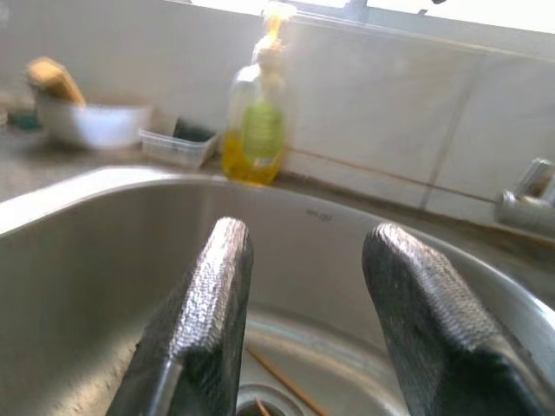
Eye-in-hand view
Nearer to camera: the point at (421, 87), or the point at (185, 285)? Answer in a sentence.

In the comparison between the point at (421, 87) and the point at (185, 285), the closer to the camera is the point at (185, 285).

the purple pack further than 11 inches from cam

No purple pack in view, so I can't say.

In three-dimensional space, how far apart are the point at (537, 282) and the point at (46, 170)? Use inches. Answer in a sentence.

A straight line from the point at (537, 282) to the point at (46, 170) would be 18.5 inches long.

Can the camera see the soap bottle right now?

yes

